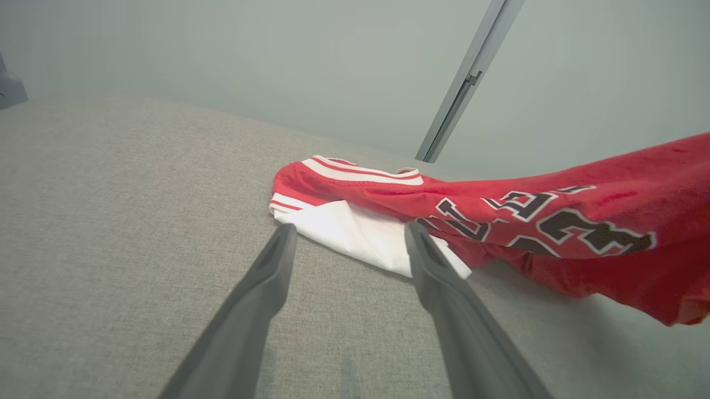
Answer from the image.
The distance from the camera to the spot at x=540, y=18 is 60.4 centimeters.
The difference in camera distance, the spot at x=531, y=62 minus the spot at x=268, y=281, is 58.4 centimeters.
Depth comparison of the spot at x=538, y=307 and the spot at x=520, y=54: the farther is the spot at x=520, y=54.
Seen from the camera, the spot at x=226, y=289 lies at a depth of 17.3 centimeters.
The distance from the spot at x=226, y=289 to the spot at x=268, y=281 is 11.4 centimeters.
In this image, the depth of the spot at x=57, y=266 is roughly 15.2 centimeters.
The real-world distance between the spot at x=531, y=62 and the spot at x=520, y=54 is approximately 4.0 centimeters.
